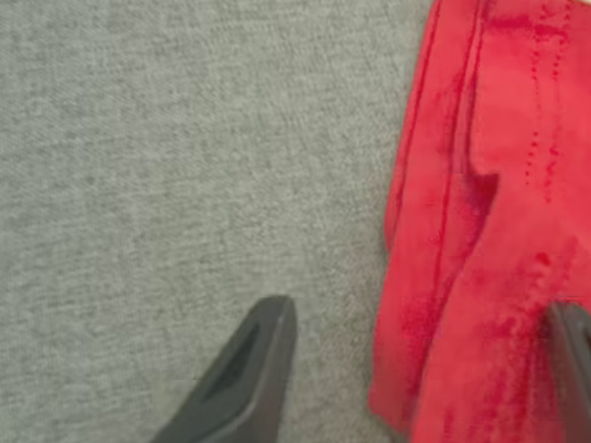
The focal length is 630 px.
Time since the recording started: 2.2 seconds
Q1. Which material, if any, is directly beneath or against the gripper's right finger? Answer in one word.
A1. Fabric

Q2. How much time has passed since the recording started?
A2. 2.2 seconds

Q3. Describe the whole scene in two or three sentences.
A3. A piece of bright red fabric with visible stitching lies on the right side of a grey woven surface. Two dark, blurry gripper fingers reach in from the bottom edge, one over the grey surface and one over the red fabric.

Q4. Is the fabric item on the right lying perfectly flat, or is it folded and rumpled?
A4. Folded and rumpled

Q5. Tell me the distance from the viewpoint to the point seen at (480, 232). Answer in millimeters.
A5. That's 116 mm.

